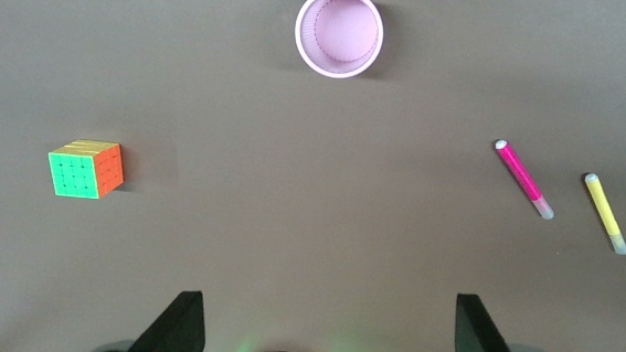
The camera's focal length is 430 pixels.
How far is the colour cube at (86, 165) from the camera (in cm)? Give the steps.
True size ≈ 8.1 cm
Endpoints: (86, 140), (86, 198)
Apparent size = 198 - 140 = 58 px
Depth = focal length × true size / apparent size = 430 × 8.1 / 58 = 60.1 cm
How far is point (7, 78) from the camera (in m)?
0.573
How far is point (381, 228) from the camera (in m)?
0.613
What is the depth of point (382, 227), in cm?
61.2
